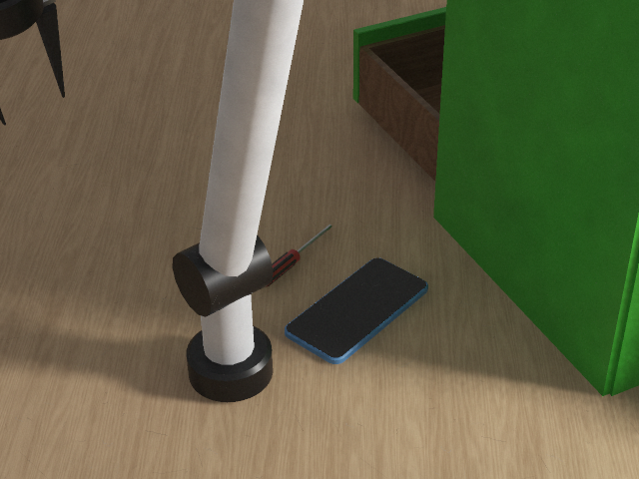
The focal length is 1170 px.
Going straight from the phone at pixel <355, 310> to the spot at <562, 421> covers 0.23 meters.
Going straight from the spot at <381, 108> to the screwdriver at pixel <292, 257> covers 0.26 meters.
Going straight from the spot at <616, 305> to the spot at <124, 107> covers 0.71 meters.
